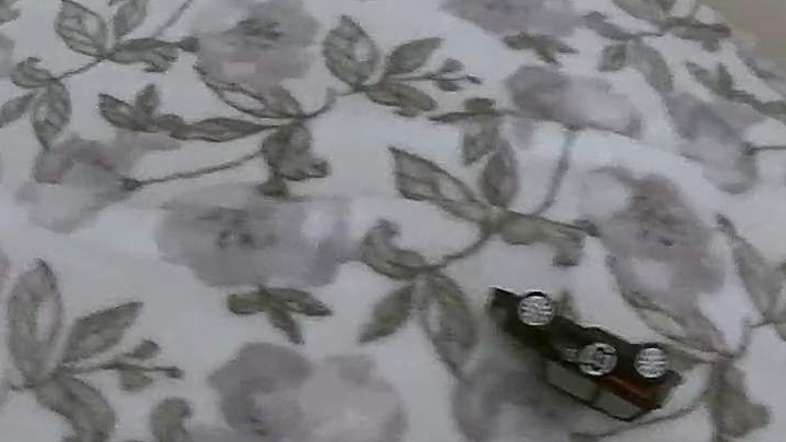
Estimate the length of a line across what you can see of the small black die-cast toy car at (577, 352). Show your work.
Real size ≈ 2.3 cm
Opposite edges: (560, 389), (589, 327)
Apparent size = √((589 − 560)² + (389 − 327)²) = 68 px
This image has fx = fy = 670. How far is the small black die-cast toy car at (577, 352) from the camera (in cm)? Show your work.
Depth = focal length × real size ÷ apparent size = 670 × 2.3 ÷ 68 = 22.7 cm
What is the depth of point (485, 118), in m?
0.294
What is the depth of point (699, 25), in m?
0.341
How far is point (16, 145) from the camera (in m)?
0.280
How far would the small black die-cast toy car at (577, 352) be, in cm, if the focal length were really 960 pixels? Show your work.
Depth = focal length × real size ÷ apparent size = 960 × 2.3 ÷ 68 = 32.5 cm
